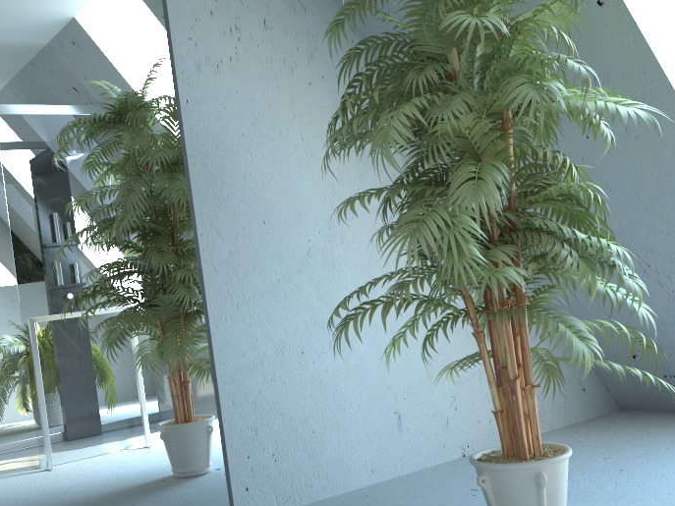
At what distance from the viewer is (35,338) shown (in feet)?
9.02

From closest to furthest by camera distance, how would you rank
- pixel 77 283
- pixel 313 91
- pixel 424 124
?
pixel 424 124 < pixel 77 283 < pixel 313 91

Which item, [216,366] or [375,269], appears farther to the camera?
[375,269]

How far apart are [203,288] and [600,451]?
173 centimetres

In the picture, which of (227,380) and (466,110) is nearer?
(466,110)

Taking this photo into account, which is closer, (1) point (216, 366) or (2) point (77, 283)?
(2) point (77, 283)

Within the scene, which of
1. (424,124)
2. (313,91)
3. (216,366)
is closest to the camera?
(424,124)

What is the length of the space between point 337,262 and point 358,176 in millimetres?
380

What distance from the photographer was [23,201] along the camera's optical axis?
9.11 ft

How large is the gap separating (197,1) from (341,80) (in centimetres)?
68

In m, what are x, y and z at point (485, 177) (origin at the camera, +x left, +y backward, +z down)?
(-0.37, -2.21, -0.19)

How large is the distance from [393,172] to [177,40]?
1073 millimetres

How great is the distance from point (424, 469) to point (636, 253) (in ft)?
4.07

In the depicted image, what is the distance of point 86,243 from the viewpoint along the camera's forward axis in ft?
9.48

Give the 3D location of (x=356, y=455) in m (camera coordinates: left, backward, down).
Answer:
(-0.07, -3.43, 0.80)

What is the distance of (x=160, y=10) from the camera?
3.16m

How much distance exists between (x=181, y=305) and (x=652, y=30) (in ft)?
6.07

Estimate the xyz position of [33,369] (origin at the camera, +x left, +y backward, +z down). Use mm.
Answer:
(970, -2735, 374)

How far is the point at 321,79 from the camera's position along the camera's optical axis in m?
3.54

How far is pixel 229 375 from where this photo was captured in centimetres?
313

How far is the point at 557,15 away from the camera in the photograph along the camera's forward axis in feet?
8.81

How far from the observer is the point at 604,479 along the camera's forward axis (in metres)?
3.08

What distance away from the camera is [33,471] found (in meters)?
2.70
